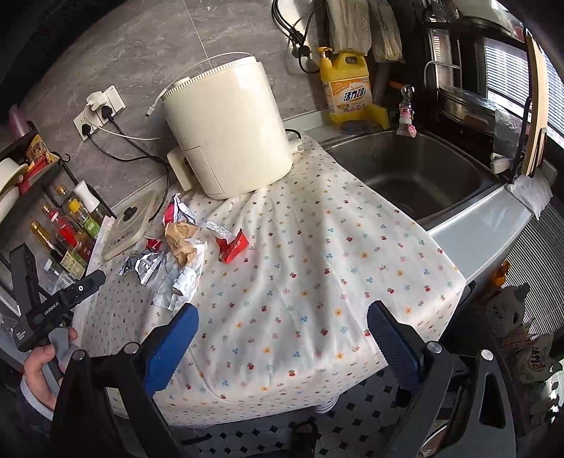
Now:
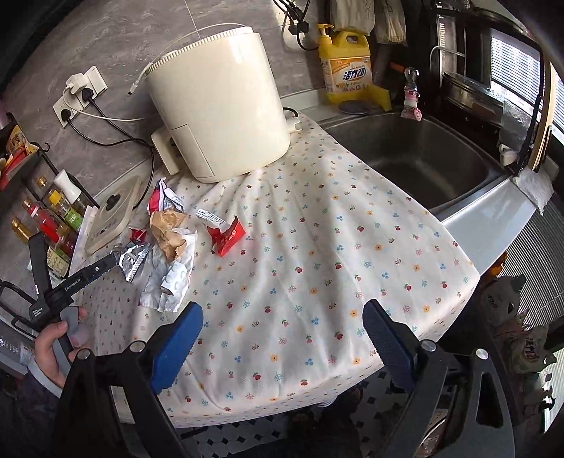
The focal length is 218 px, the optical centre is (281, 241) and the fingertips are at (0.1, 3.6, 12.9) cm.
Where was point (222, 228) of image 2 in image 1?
[228, 238]
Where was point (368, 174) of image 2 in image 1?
[361, 190]
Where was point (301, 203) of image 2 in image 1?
[299, 217]
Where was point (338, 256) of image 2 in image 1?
[327, 263]
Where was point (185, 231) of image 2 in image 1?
[197, 241]
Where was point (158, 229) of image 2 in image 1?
[172, 238]
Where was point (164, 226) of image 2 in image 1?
[177, 236]
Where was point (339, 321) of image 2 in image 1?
[325, 319]
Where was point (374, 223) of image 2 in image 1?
[362, 234]
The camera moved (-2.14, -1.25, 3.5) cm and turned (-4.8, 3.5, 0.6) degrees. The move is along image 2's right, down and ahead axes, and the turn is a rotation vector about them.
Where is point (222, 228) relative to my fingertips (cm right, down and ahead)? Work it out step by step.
In image 1: (228, 238)
Lens distortion: small
Without the rotation = (228, 238) rotated by (4.8, -3.5, -0.6) degrees = (213, 220)
Parallax in x = 213 - 222 = -9 px, too small to triangulate
Depth by eye ≈ 28.9 cm
Right of the camera ≈ -8.1 cm
Down from the camera ≈ -1.8 cm
Offset = (right, down, depth) - fingertips = (-8.1, -1.8, 28.9) - (0.1, 3.6, 12.9) = (-8.2, -5.4, 16.0) cm
Between the fingers? no
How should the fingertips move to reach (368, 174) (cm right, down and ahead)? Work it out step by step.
In image 1: (361, 190)
Lens distortion: too large to triangulate
Depth by eye ≈ 30.0 cm
Right of the camera ≈ 13.2 cm
Down from the camera ≈ -10.2 cm
Offset = (right, down, depth) - fingertips = (13.2, -10.2, 30.0) - (0.1, 3.6, 12.9) = (13.1, -13.8, 17.1) cm
Between the fingers? no
